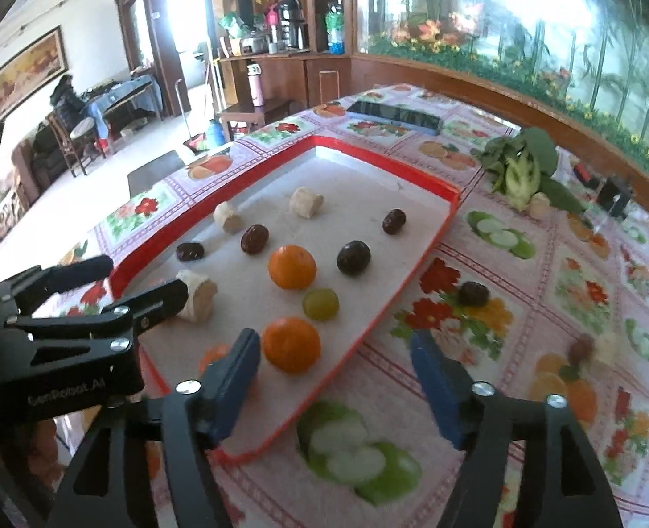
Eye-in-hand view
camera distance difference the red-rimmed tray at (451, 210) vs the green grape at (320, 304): 2 inches
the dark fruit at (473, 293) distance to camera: 7 inches
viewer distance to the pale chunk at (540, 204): 9 inches
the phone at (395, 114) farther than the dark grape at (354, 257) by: 8 inches
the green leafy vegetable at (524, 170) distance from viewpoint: 10 inches
